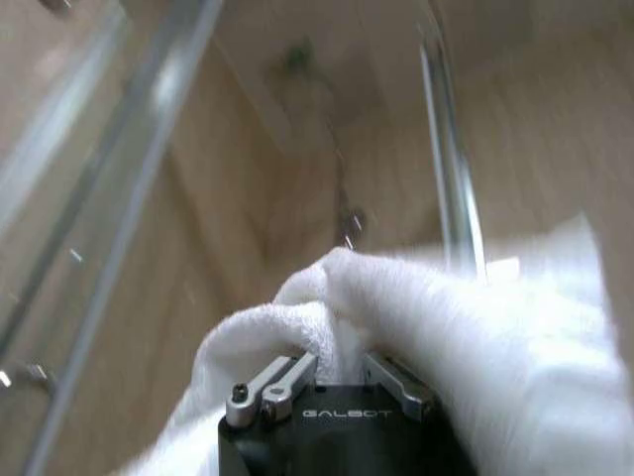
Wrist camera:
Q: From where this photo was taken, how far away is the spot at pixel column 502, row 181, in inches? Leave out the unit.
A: 43.5
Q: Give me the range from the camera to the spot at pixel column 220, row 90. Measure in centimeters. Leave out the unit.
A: 137.1
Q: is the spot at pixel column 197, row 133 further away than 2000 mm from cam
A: No
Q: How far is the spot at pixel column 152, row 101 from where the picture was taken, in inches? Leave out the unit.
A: 20.2
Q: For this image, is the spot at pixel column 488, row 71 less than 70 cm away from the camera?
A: No
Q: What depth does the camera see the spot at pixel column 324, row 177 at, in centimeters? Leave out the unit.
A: 150.6
